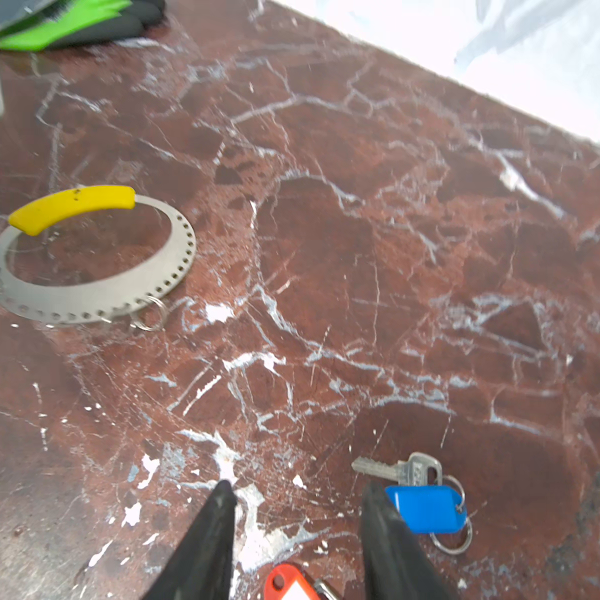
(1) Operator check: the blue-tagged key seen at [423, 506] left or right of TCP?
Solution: Right
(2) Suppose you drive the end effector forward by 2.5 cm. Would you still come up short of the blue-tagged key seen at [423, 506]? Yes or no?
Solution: Yes
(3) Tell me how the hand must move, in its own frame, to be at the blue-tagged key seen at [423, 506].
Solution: Right by 7.5 cm, then down by 9.4 cm, then forward by 5.9 cm
